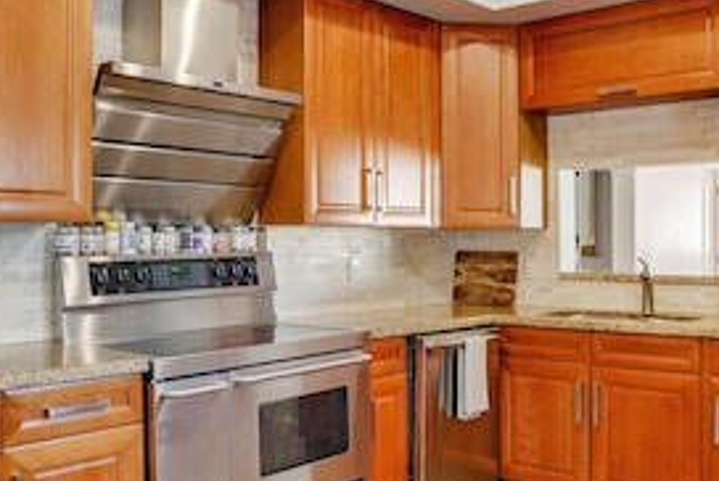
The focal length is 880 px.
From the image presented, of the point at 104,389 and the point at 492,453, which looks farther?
the point at 492,453

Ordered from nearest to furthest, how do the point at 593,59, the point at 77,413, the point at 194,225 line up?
the point at 77,413 → the point at 194,225 → the point at 593,59

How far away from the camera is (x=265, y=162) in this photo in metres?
3.76

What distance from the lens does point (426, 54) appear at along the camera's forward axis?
4.34 metres

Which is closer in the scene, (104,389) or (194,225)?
(104,389)

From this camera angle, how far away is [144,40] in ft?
10.9

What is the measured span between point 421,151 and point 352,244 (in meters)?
0.57

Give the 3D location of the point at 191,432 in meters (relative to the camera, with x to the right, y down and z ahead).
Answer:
(-0.53, 0.61, 2.78)

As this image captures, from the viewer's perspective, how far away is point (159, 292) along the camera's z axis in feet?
11.0

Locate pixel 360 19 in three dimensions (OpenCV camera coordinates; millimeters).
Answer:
(6, -1004, 4011)

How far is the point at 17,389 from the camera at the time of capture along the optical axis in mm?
2396

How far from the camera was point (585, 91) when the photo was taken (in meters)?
4.24

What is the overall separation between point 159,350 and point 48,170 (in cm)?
68

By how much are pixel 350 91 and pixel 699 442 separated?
2.11 meters

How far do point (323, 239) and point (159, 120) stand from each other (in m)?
1.19

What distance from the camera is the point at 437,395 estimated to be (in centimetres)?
381

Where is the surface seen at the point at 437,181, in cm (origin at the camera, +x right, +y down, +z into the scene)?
(39, -29, 436)

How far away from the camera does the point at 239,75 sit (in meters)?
3.69

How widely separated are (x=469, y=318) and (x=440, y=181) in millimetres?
739

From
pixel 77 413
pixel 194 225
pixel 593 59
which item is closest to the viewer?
pixel 77 413

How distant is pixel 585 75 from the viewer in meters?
4.25

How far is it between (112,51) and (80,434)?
1.53 m

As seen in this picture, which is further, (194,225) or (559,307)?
(559,307)
